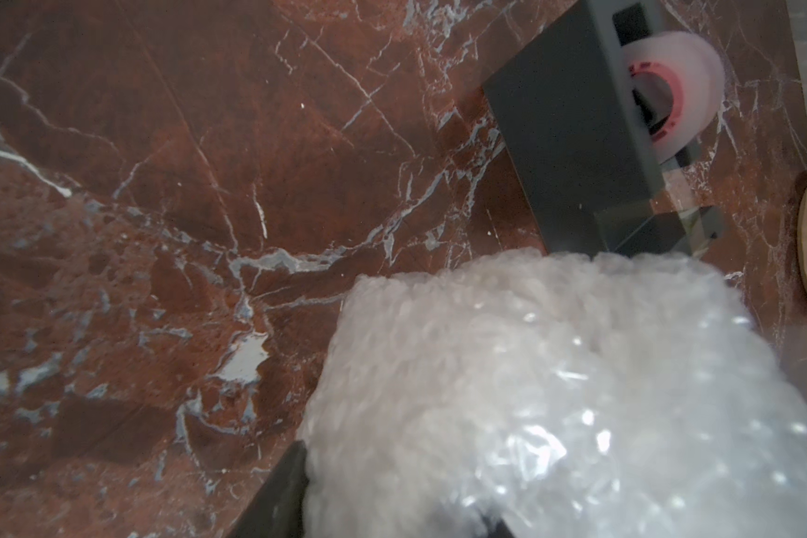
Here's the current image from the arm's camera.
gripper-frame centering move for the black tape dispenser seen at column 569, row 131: 9.1 centimetres right; 7.9 centimetres up.
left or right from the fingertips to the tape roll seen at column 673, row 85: Right.
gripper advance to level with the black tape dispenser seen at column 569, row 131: 9.4 centimetres.
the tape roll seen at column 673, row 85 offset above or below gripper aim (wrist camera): 9.6 centimetres up.
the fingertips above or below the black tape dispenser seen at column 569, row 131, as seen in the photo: Below.
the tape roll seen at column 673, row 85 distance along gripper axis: 7.8 centimetres.
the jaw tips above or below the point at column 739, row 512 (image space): Above.
